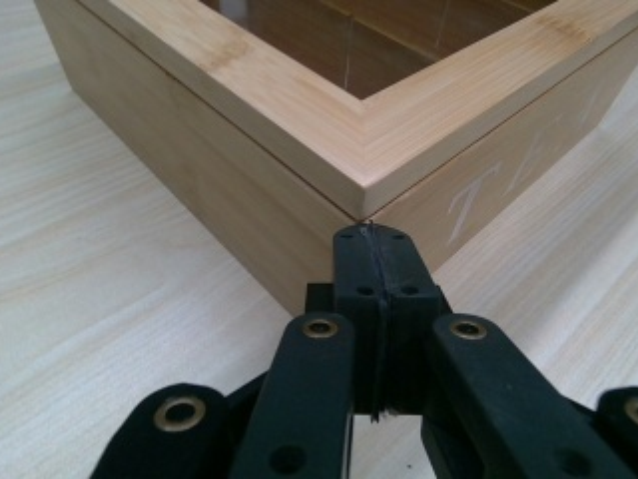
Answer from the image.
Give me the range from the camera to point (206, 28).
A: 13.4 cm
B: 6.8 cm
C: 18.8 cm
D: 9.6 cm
A
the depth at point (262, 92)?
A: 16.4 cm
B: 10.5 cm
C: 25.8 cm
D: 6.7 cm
B
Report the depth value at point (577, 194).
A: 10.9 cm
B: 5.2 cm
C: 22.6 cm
C
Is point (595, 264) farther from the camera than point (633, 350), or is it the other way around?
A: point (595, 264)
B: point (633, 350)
A
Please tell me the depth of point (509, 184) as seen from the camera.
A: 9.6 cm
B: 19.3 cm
B
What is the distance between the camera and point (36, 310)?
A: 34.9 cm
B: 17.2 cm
B
